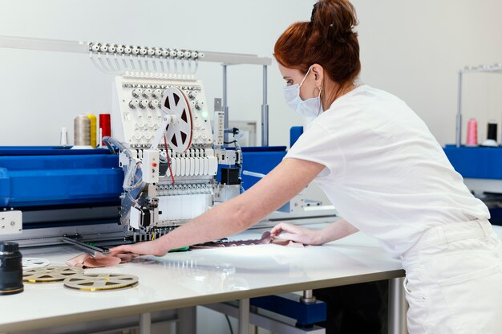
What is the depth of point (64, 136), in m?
2.77
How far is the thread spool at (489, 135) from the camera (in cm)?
460.2
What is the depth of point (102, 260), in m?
1.85
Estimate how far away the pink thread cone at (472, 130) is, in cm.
463.3
